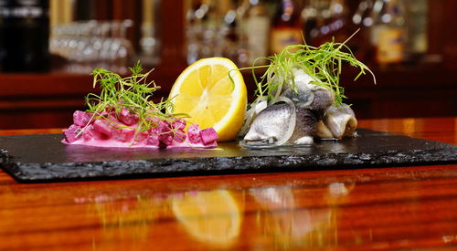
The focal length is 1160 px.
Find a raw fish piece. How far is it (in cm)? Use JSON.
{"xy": [272, 125], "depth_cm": 86.9}
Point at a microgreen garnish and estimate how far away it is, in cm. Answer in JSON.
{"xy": [311, 65], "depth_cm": 93.9}
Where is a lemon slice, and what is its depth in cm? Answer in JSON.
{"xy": [211, 96], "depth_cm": 94.0}
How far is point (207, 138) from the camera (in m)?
0.856
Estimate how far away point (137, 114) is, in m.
0.851
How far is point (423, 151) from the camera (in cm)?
84.8
